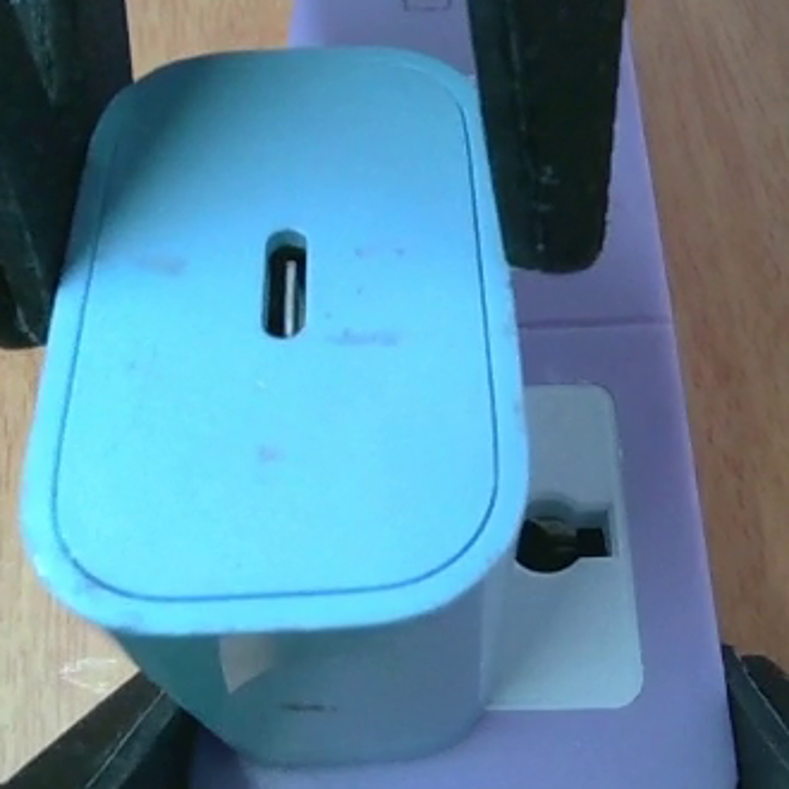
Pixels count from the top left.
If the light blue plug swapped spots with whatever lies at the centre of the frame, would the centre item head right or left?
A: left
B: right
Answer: A
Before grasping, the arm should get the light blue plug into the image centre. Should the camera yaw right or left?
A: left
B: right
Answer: A
